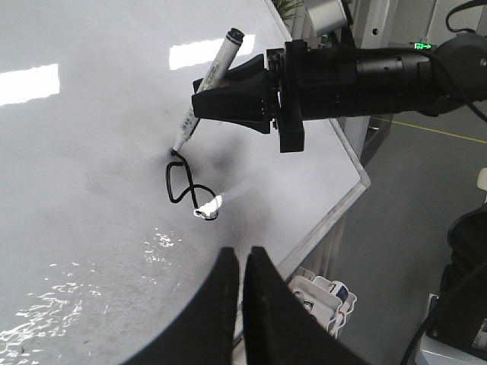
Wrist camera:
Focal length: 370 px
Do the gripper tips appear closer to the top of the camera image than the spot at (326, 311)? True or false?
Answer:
True.
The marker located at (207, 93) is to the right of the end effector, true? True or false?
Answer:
False.
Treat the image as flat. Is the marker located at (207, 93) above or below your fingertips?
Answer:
Above.
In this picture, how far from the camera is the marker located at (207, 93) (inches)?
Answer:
12.7 in.
